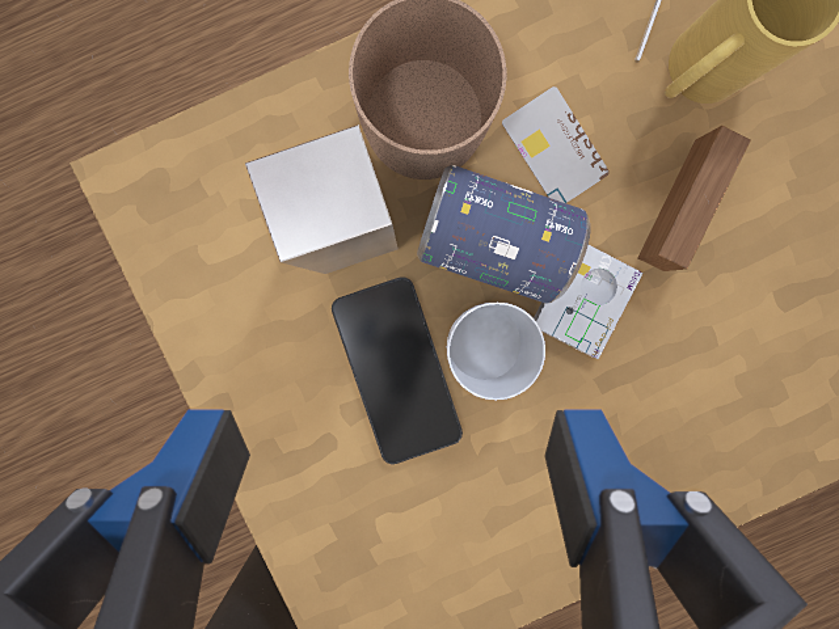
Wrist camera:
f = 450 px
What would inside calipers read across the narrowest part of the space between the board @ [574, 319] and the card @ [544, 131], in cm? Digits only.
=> 3.0
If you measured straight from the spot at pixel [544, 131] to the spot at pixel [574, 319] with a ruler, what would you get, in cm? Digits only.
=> 15.7
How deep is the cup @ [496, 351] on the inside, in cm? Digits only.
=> 4.9
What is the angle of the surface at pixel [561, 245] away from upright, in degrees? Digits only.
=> 90
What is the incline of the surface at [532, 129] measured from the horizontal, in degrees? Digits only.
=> 0
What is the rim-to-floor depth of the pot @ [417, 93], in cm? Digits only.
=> 7.3
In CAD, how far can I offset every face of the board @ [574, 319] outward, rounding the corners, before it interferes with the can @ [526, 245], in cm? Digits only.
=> 0.4
